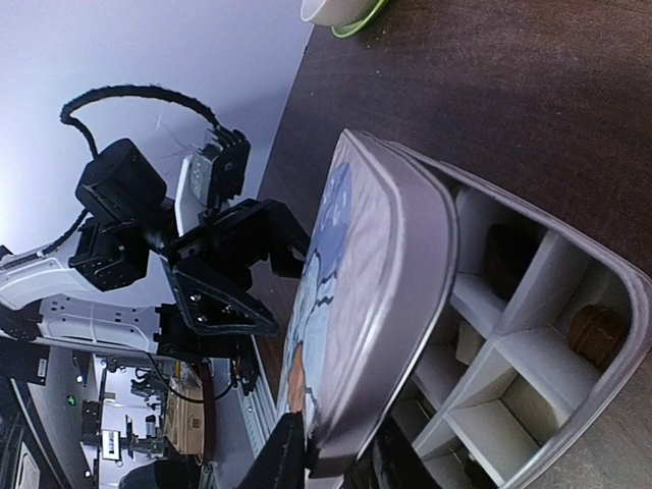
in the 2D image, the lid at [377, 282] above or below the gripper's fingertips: Above.
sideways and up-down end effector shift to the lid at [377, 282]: 0.7 cm to the right; 5.5 cm up.
